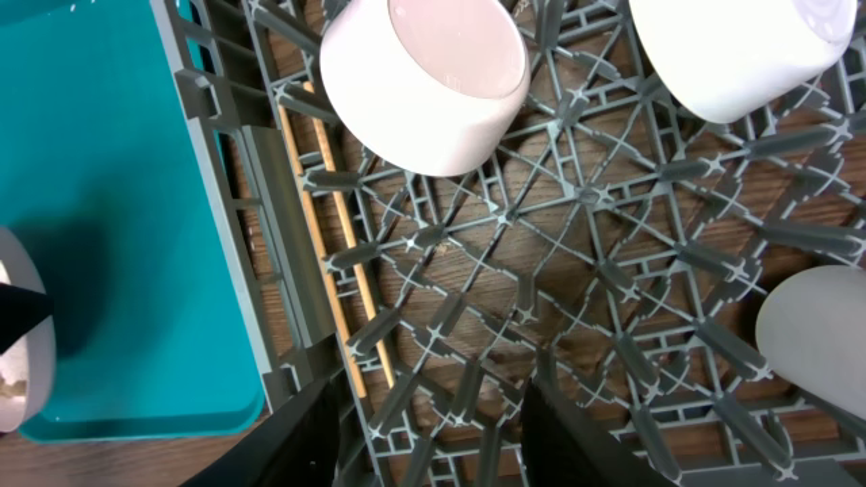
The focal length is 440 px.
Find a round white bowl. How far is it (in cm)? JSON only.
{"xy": [425, 61], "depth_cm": 20.7}
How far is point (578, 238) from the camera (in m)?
0.31
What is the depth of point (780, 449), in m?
0.24
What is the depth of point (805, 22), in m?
0.18
